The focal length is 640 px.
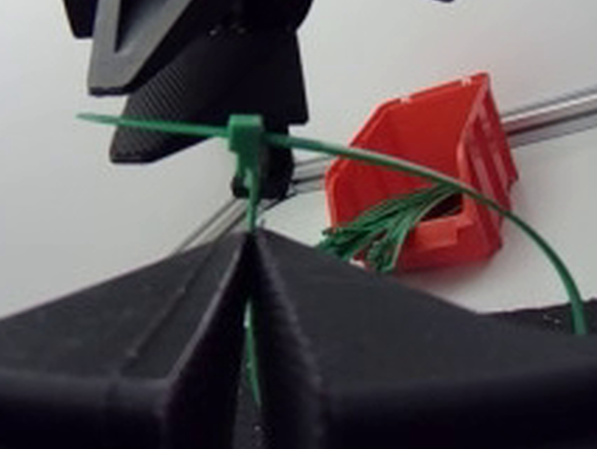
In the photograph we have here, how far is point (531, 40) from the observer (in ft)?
2.444

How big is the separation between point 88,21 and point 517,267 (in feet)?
1.499

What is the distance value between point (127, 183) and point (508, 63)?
531 millimetres

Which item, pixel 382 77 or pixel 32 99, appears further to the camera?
pixel 382 77

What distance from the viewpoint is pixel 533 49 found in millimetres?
749

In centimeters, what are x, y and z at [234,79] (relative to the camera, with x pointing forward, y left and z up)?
(19.6, 2.0, 4.5)

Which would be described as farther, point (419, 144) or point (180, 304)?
point (419, 144)

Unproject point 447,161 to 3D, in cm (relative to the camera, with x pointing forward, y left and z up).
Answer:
(73.7, -17.6, 7.0)

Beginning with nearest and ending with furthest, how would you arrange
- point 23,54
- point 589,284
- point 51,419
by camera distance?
point 51,419 < point 589,284 < point 23,54

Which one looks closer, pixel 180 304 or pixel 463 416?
pixel 463 416

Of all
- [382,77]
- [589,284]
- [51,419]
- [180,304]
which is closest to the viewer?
[51,419]

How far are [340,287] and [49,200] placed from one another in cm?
72.5

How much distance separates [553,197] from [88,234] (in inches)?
21.79

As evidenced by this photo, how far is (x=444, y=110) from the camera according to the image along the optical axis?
71.7 cm

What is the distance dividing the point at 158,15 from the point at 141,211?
0.730 meters

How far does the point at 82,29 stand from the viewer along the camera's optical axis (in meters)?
0.225

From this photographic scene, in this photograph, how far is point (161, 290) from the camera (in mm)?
75

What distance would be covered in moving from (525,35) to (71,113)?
0.591 metres

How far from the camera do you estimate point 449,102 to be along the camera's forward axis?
0.710 m

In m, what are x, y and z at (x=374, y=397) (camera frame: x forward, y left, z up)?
(0.043, -0.005, -0.012)

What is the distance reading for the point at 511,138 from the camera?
0.796 meters

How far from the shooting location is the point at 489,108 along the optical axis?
2.173 ft

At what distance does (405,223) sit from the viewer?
1.895ft
